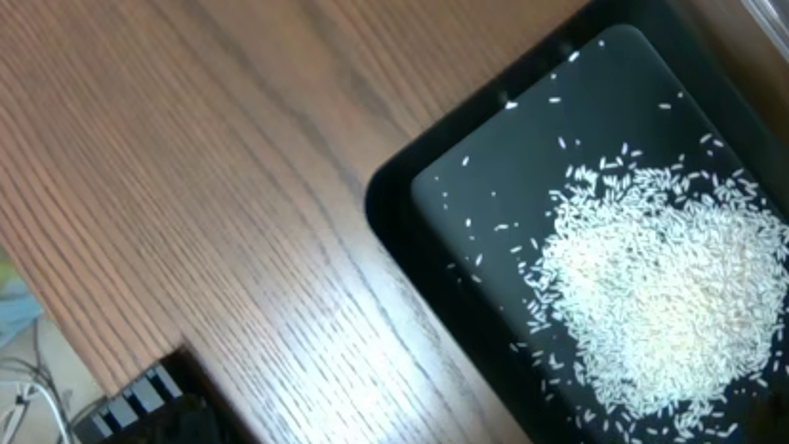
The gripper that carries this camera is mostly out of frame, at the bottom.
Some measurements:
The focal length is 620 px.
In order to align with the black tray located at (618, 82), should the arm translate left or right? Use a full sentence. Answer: Measured against the claw, the black tray lies right.
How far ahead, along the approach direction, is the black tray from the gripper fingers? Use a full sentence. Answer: The gripper's remaining advance to be level with the black tray is 26.7 centimetres.
